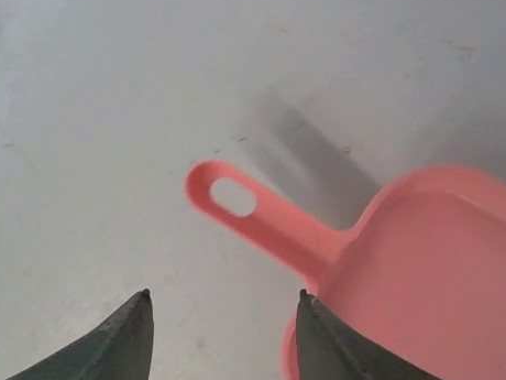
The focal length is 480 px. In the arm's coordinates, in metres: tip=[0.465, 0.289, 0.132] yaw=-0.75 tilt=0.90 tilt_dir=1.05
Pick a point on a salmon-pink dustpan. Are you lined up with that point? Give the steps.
Salmon-pink dustpan: at (488, 292)
Going straight down, the gripper lands at: (284, 274)
Gap right in the image ≈ 0.102 m
Gap up in the image ≈ -0.006 m
Image right, in the arm's axes = (cos(yaw), sin(yaw)) = (cos(-0.75), sin(-0.75)) = (0.732, -0.682)
Image up, in the arm's axes = (-sin(yaw), cos(yaw)) = (0.682, 0.732)
Move = gap right · image right + gap up · image up = 0.102 · (0.732, -0.682) + (-0.006) · (0.682, 0.732) = (0.071, -0.074) m
New position = tip + move = (0.465, 0.289) + (0.071, -0.074) = (0.536, 0.215) m
Length of the move = √(0.071² + (-0.074)²) = 0.103 m
Lined up (within 0.02 m)? 0.103 ≥ 0.02, so no
